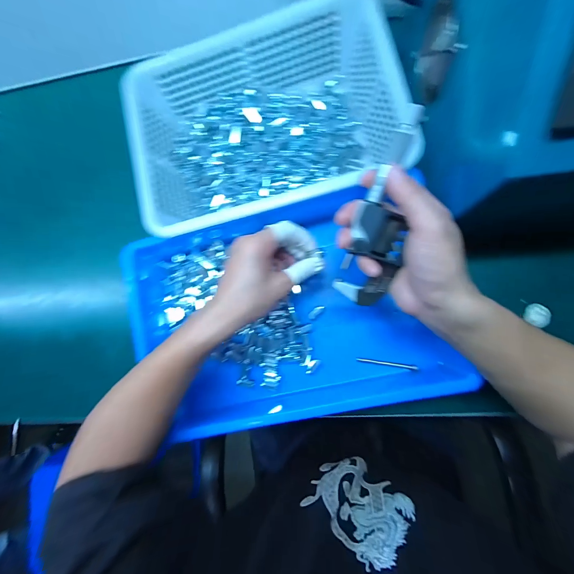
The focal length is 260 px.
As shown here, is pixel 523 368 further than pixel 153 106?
No

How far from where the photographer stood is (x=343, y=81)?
0.373 meters

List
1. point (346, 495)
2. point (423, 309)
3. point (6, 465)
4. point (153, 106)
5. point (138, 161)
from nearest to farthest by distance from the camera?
point (423, 309)
point (346, 495)
point (138, 161)
point (153, 106)
point (6, 465)

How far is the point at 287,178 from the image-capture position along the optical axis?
35.3cm

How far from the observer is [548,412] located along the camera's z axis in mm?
232

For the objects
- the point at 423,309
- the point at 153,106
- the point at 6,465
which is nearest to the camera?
the point at 423,309

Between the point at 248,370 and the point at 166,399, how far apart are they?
111 millimetres

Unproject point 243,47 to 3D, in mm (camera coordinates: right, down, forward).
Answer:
(-55, -305, 332)

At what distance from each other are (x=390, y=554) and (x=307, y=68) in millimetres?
551

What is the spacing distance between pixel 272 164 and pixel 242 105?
4.21 inches

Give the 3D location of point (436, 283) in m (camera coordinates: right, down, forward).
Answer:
(0.112, -0.003, 0.194)

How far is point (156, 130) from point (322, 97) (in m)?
0.240

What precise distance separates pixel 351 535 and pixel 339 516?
1.7cm

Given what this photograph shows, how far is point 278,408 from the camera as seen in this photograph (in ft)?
1.082

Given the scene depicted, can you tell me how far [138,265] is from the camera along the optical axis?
0.338 m

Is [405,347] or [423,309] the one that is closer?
[423,309]

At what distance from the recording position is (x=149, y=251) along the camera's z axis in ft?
1.122

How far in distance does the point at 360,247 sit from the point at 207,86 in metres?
0.324

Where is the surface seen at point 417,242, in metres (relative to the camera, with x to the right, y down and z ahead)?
(0.099, -0.034, 0.196)

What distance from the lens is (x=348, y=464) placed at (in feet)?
1.070

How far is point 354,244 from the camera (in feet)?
0.770

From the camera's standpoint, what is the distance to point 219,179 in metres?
0.351
